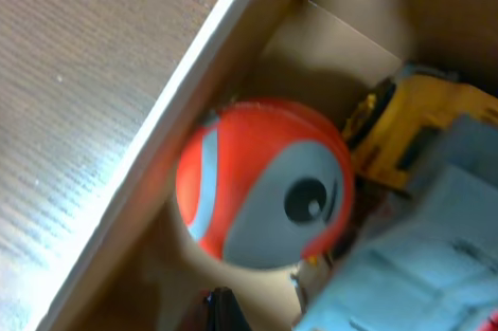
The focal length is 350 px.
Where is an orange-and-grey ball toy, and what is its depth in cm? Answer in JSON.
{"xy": [263, 184], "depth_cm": 9.5}
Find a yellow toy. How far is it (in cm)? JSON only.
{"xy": [416, 127], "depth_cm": 11.0}
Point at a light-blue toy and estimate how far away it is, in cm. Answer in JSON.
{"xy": [438, 276], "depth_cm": 9.7}
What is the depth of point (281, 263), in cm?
10.1
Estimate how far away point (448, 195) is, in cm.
8.6
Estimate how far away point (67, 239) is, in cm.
18.7
